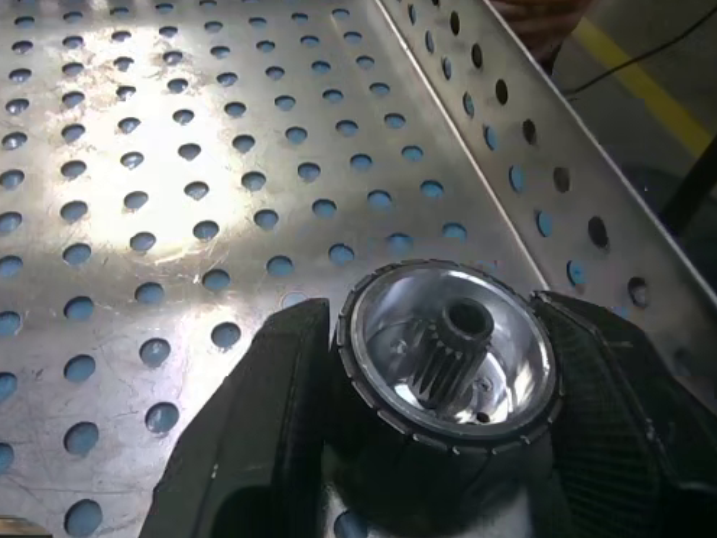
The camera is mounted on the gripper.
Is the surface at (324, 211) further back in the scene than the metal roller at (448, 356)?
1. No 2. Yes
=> 2
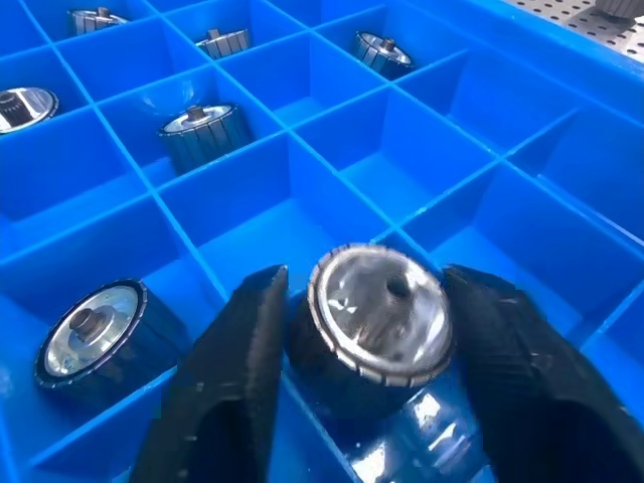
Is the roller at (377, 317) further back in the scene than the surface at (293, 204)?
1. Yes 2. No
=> 2
